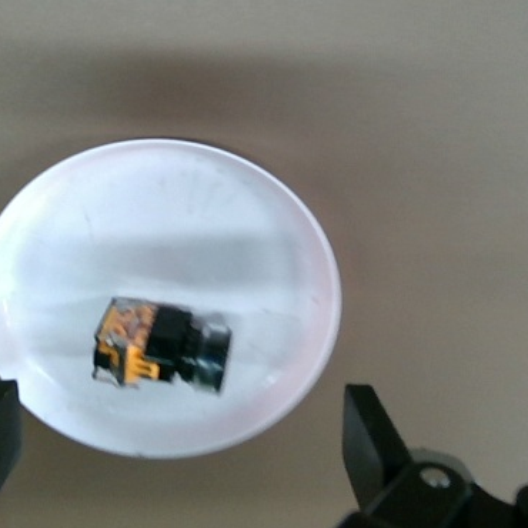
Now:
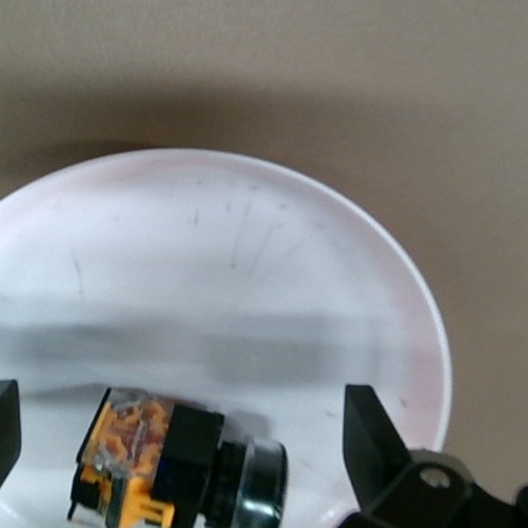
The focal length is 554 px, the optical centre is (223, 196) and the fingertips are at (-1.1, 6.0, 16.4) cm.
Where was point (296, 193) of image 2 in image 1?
[226, 162]
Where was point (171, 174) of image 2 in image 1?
[145, 155]
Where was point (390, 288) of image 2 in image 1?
[294, 220]
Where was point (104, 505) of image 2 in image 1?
[114, 367]
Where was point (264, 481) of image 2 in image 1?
[216, 350]
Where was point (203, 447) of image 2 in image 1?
[176, 331]
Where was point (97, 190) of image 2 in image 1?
[97, 167]
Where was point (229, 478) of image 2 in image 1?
[192, 348]
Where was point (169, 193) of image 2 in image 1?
[143, 166]
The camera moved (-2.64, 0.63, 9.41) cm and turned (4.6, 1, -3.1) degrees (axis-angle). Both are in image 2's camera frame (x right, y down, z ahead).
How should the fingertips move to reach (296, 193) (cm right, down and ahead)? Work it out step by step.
Same point in image 1: (226, 162)
Lens distortion: small
Corrected for the turn = (226, 162) rotated by (-4.6, -1, 3.1) degrees = (217, 206)
Parallax in x = 217 - 296 = -79 px
Pixels from centre = 217 - 223 = -6 px
Depth = (focal length · move right - pixels from centre · move ahead) / parallax = (554 · (-2.64) - (-6) · 9.41) / (-79) = (-1462.56 - (-56.46)) / (-79) = -1406.1 / (-79) = 17.8 cm
Right of the camera = (x - centre x) · depth / focal length = (296 - 223) · 17.8 / 554 = 2.3 cm
Down from the camera = (y - centre y) · depth / focal length = (193 - 196) · 17.8 / 554 = -0.1 cm
Offset = (right, down, depth) - fingertips = (2.3, -0.1, 17.8) - (-1.1, 6.0, 16.4) = (3.4, -6.1, 1.4) cm
If I closed now, would that point be between the fingertips? no
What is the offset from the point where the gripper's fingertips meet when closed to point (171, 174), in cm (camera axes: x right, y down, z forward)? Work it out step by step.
Same point in image 1: (145, 155)
Lens distortion: small
Corrected for the turn = (145, 155) rotated by (-4.6, -1, 3.1) degrees = (136, 195)
Parallax in x = 136 - 171 = -35 px
Pixels from centre = 136 - 223 = -87 px
Depth = (focal length · move right - pixels from centre · move ahead) / parallax = (554 · (-2.64) - (-87) · 9.41) / (-35) = (-1462.56 - (-818.67)) / (-35) = -643.89 / (-35) = 18.4 cm
Right of the camera = (x - centre x) · depth / focal length = (171 - 223) · 18.4 / 554 = -1.7 cm
Down from the camera = (y - centre y) · depth / focal length = (174 - 196) · 18.4 / 554 = -0.7 cm
Offset = (right, down, depth) - fingertips = (-1.7, -0.7, 18.4) - (-1.1, 6.0, 16.4) = (-0.6, -6.7, 2.0) cm
If I closed now, would that point be between the fingertips? no
